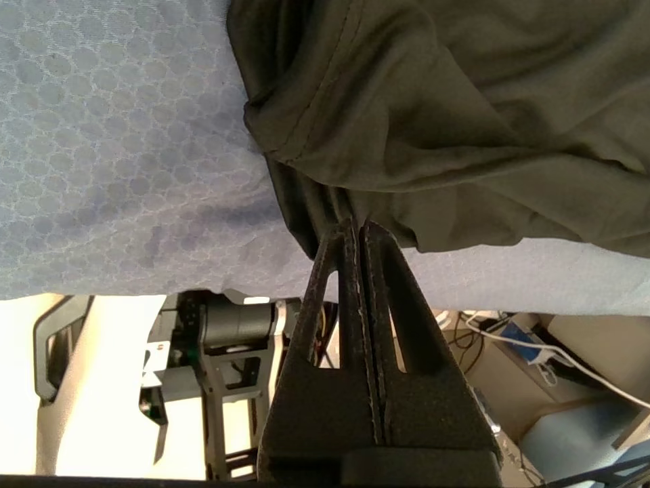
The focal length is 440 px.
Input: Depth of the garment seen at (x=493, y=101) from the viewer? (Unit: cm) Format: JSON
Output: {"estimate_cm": 19.9}
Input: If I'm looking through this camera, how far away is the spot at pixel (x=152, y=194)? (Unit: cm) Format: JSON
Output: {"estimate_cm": 15.7}
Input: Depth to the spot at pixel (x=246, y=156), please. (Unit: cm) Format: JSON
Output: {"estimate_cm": 16.2}
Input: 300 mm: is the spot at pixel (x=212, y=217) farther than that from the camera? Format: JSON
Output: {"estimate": false}
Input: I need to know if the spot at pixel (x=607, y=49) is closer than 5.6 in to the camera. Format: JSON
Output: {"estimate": false}
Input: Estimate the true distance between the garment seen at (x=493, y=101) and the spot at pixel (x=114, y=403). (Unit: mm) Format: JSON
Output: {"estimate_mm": 665}
